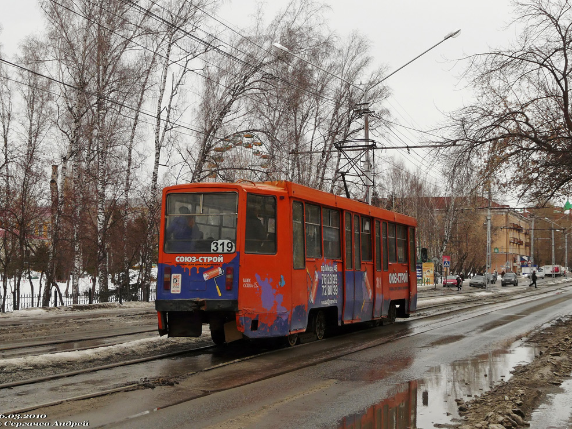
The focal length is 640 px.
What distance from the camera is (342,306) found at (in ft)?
47.3

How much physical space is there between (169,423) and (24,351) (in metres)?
6.62

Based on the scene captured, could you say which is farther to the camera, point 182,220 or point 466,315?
point 466,315

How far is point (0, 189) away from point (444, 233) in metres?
48.8

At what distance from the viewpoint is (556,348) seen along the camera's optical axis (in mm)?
13158

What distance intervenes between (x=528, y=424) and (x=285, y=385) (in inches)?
128

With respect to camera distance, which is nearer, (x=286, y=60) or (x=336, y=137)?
(x=286, y=60)

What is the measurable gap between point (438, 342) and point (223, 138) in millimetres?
16689

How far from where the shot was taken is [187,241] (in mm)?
11526

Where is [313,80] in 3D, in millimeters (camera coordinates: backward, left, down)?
(-32880, -1409, -6938)

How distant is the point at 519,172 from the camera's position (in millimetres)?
15808

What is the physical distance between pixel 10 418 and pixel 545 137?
13.2m

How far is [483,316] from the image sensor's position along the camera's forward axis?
21.9 m

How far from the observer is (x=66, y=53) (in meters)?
26.8

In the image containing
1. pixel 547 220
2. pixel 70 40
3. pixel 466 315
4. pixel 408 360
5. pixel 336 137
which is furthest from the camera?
pixel 547 220

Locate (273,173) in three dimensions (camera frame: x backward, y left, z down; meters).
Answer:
(-29.90, 0.60, -1.92)

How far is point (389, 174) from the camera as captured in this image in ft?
236

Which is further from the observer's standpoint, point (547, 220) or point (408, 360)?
point (547, 220)

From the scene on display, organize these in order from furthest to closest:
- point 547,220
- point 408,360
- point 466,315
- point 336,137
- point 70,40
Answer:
point 547,220, point 336,137, point 70,40, point 466,315, point 408,360

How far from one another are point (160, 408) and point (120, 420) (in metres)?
0.64

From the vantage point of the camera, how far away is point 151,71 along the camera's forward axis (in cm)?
2940

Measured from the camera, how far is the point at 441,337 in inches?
593

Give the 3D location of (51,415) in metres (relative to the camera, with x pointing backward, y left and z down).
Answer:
(-6.61, 2.44, 2.09)
